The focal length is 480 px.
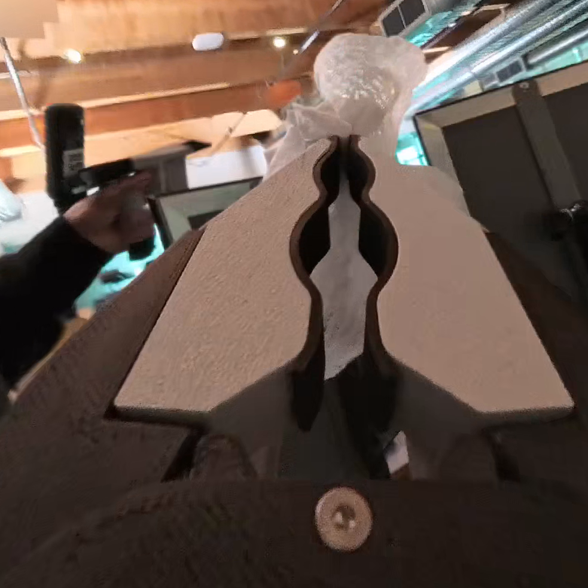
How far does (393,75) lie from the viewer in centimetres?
13.6

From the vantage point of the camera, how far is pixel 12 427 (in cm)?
7.2

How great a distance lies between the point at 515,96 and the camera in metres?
0.45

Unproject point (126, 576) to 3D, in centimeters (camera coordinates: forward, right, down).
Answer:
(5.5, -1.5, 2.5)

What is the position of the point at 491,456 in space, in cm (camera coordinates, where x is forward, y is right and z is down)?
(6.3, 2.5, 1.9)

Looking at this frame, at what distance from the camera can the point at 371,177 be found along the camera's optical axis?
107mm

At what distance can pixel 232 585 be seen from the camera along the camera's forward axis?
53 millimetres

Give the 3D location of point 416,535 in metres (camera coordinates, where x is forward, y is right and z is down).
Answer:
(0.054, 0.013, 0.023)

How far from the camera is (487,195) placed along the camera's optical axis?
0.47 meters

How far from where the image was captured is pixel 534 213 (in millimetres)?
464

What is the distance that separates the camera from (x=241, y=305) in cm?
8.2

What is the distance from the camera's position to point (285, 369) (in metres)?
0.07
